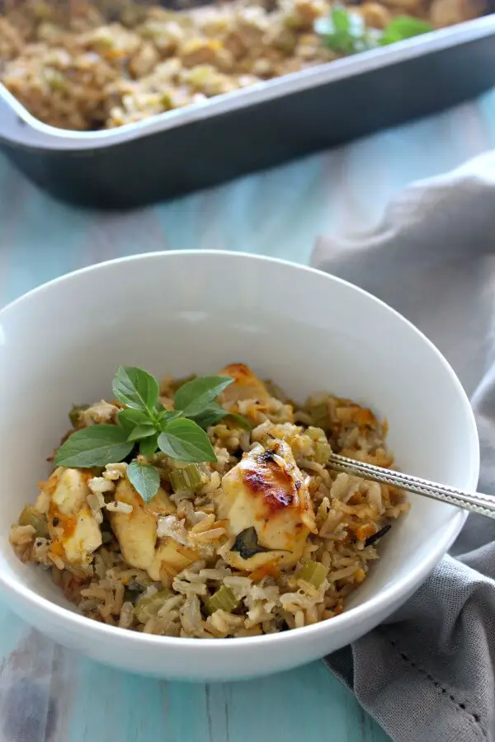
What depth does the camera see the fresh basil sprig at (150, 427) at? Answer in inches. Number only. Answer: 18.4
Depth of the chicken piece at (266, 508) from the viewer? Answer in inches. Number only. Answer: 17.1
what is distance of the point at (426, 628) to the camera
Answer in inches. Number only. Answer: 18.5
